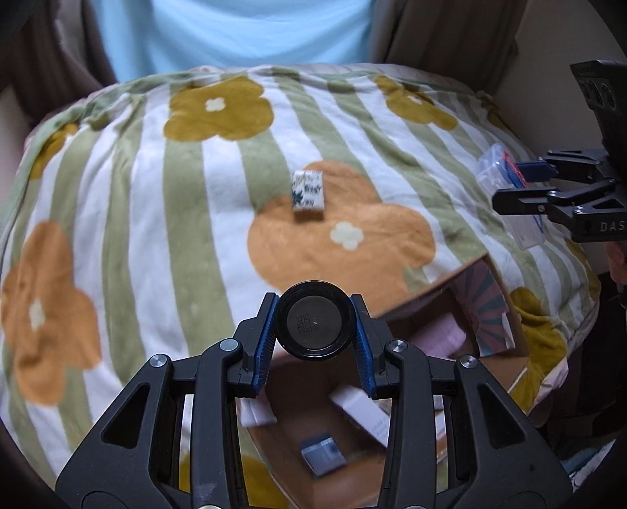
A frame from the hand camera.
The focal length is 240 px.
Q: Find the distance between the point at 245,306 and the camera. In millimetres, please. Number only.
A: 280
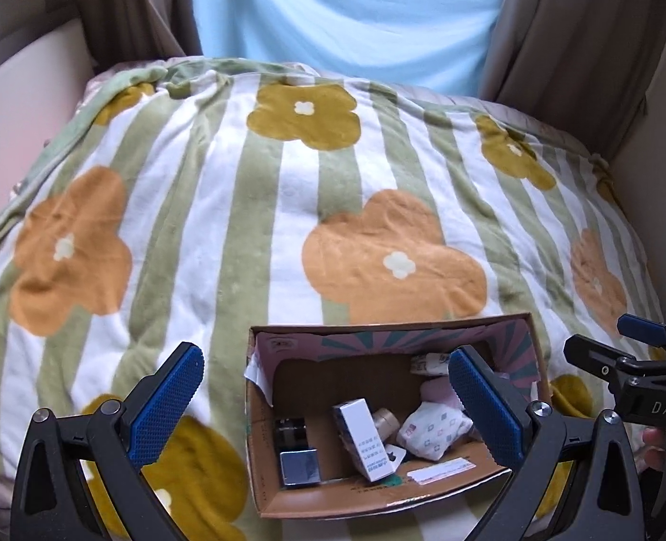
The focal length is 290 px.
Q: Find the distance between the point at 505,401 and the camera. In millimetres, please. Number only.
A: 69
